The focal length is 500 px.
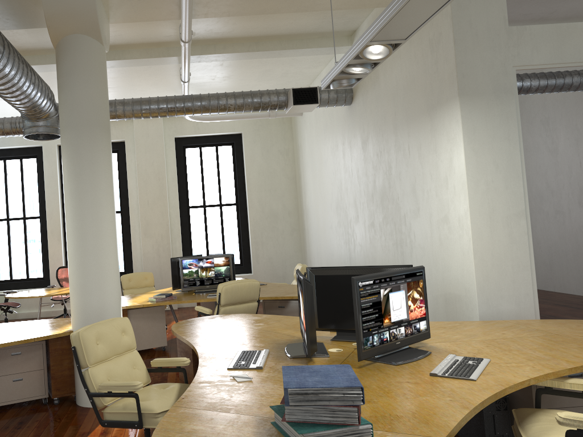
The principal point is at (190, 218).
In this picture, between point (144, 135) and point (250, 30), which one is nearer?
point (250, 30)

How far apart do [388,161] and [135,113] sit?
367cm

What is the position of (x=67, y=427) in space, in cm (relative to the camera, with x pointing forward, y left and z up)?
(446, 109, -184)

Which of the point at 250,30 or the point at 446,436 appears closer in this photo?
the point at 446,436

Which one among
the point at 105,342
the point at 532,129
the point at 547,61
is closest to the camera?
the point at 105,342

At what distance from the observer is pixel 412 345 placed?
11.6 feet

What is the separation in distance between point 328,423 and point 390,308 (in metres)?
1.43

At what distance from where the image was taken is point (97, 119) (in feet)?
16.7

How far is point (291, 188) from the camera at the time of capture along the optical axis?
11724 millimetres

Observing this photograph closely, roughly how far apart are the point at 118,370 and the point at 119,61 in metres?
5.23

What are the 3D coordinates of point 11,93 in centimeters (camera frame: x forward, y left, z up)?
(563, 200, 140)

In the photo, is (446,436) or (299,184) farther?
(299,184)

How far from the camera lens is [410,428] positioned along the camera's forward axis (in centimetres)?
211

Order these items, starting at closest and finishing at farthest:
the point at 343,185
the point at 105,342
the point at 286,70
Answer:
the point at 105,342 < the point at 343,185 < the point at 286,70

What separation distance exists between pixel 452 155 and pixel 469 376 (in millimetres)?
2929

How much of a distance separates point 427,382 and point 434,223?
10.4 feet

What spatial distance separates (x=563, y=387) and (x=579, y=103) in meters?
8.75

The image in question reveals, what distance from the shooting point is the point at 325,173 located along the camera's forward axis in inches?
368

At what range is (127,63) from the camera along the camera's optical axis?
25.1 ft

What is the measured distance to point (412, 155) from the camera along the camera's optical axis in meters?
5.86

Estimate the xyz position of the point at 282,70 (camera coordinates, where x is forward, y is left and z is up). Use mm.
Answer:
(8949, -1631, 2629)

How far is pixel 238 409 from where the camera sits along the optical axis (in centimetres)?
248

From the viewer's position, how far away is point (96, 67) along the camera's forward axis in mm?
5139
